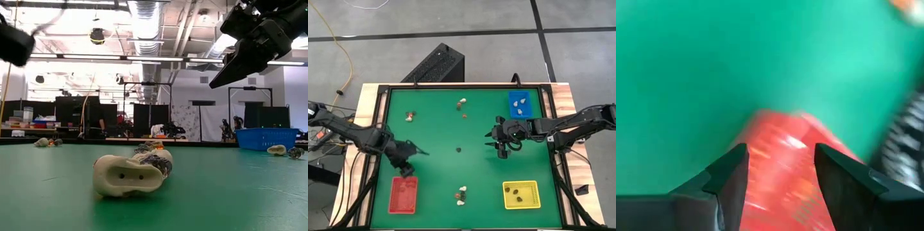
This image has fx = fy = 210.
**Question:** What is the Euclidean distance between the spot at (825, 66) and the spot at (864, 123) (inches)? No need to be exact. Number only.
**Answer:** 5

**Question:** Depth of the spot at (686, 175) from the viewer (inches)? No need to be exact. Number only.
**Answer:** 7

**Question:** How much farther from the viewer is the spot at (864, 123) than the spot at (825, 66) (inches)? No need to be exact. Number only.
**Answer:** 3

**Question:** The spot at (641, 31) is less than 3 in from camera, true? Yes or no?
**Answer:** No.

